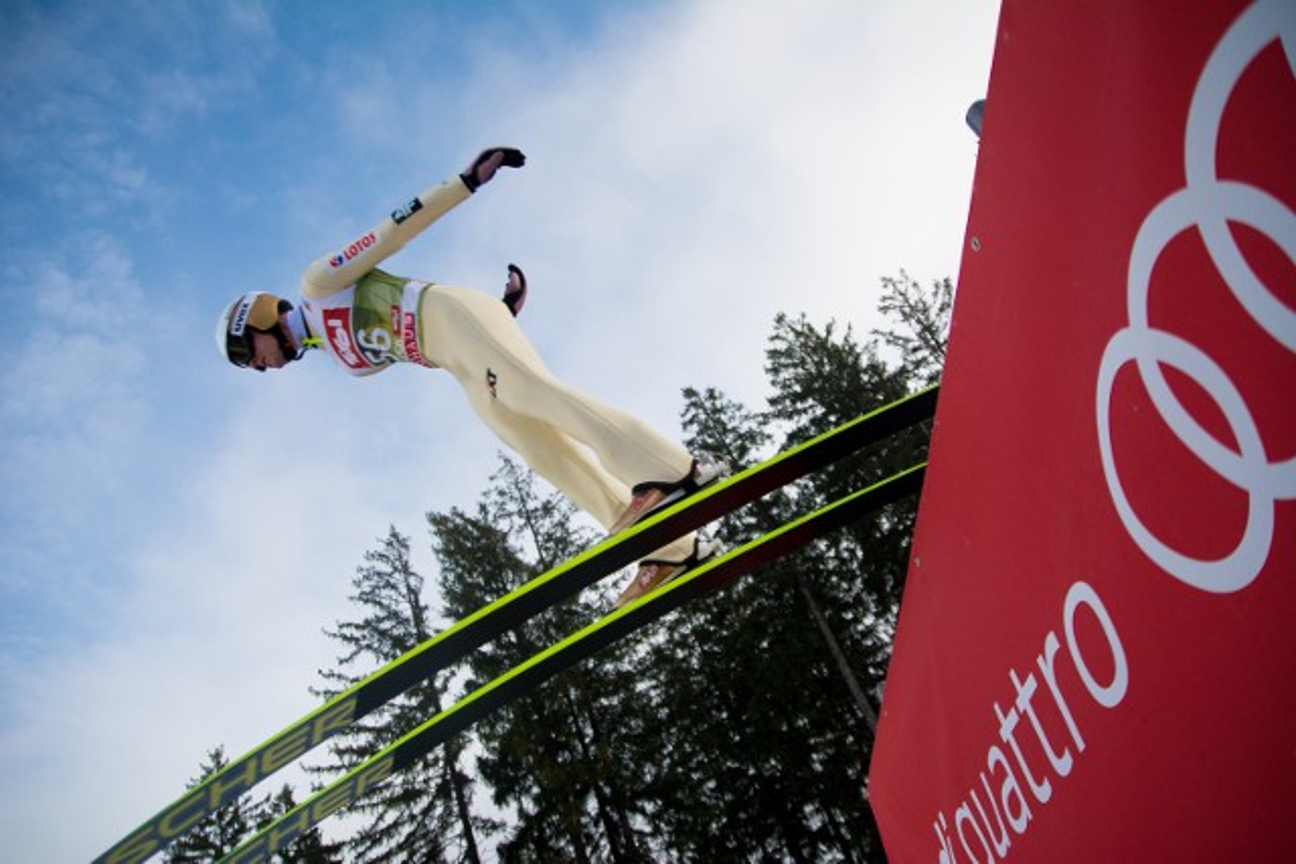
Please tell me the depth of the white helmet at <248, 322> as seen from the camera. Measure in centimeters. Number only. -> 249.0
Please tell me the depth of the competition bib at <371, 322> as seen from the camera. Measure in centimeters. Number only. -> 234.5
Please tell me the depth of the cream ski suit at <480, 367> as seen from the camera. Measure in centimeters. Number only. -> 217.4
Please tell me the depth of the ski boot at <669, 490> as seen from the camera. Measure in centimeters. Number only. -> 191.3
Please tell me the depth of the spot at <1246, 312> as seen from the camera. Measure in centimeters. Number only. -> 75.6
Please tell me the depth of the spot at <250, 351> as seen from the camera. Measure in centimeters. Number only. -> 251.9
